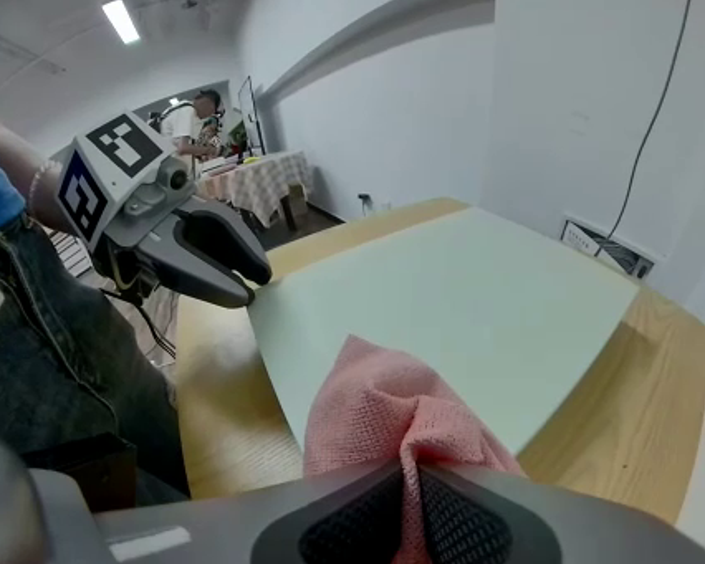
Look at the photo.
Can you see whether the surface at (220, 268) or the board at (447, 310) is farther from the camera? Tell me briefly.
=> It's the surface at (220, 268).
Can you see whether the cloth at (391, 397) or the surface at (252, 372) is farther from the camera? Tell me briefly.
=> It's the surface at (252, 372).
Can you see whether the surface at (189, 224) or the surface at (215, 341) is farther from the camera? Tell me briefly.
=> It's the surface at (215, 341).
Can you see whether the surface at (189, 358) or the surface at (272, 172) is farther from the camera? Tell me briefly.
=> It's the surface at (272, 172).
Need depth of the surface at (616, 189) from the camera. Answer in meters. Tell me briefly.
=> I'd estimate 0.426 m.
